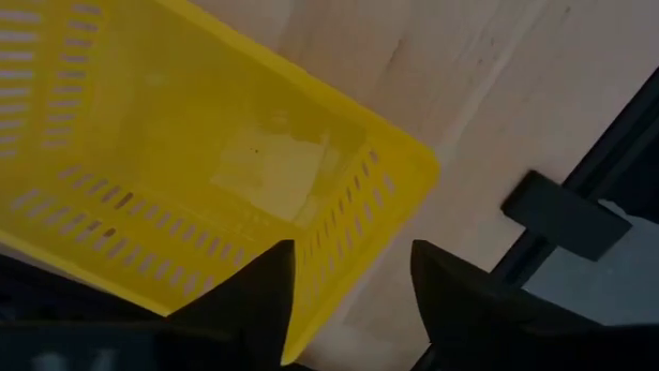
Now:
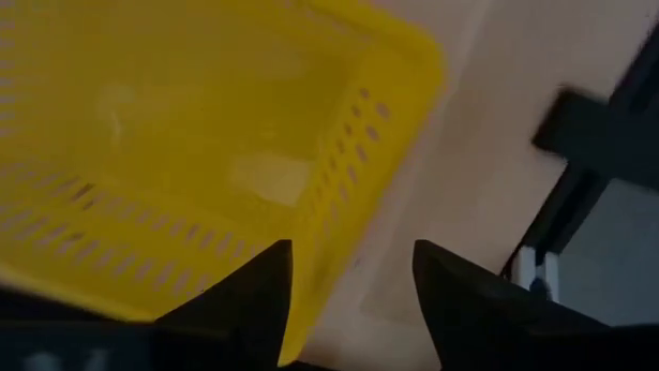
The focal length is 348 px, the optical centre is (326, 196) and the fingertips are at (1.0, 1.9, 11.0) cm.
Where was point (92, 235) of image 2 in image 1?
[124, 233]
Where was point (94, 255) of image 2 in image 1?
[123, 251]
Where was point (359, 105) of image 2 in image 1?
[368, 165]
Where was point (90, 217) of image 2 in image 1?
[125, 218]
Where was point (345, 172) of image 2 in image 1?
[351, 219]
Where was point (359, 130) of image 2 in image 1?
[366, 187]
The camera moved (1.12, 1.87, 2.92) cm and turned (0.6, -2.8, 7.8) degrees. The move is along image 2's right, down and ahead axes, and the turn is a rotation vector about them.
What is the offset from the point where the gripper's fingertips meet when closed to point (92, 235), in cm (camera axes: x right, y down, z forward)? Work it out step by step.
Match in image 1: (124, 233)
Lens distortion: small
Corrected for the turn = (124, 233) rotated by (-0.6, 2.8, -7.8) degrees = (153, 261)
Disparity in x = 153 - 92 = 61 px
Pixels from centre = 153 - 326 = -173 px
Depth = (focal length * move right - pixels from centre * move ahead) / disparity = (348 * 1.12 - (-173) * 2.92) / 61 = (389.76 - (-505.16)) / 61 = 894.92 / 61 = 14.7 cm
Right of the camera = (x - centre x) * depth / focal length = (92 - 326) * 14.7 / 348 = -9.9 cm
Down from the camera = (y - centre y) * depth / focal length = (235 - 196) * 14.7 / 348 = 1.6 cm
Offset = (right, down, depth) - fingertips = (-9.9, 1.6, 14.7) - (1.0, 1.9, 11.0) = (-10.9, -0.3, 3.7) cm
Between the fingers? no
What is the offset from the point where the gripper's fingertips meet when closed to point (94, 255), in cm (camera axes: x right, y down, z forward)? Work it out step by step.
Match in image 1: (123, 251)
Lens distortion: small
Corrected for the turn = (123, 251) rotated by (-0.6, 2.8, -7.8) degrees = (154, 279)
Disparity in x = 154 - 94 = 60 px
Pixels from centre = 154 - 326 = -172 px
Depth = (focal length * move right - pixels from centre * move ahead) / disparity = (348 * 1.12 - (-172) * 2.92) / 60 = (389.76 - (-502.24)) / 60 = 892 / 60 = 14.9 cm
Right of the camera = (x - centre x) * depth / focal length = (94 - 326) * 14.9 / 348 = -9.9 cm
Down from the camera = (y - centre y) * depth / focal length = (255 - 196) * 14.9 / 348 = 2.5 cm
Offset = (right, down, depth) - fingertips = (-9.9, 2.5, 14.9) - (1.0, 1.9, 11.0) = (-10.9, 0.6, 3.9) cm
Between the fingers? no
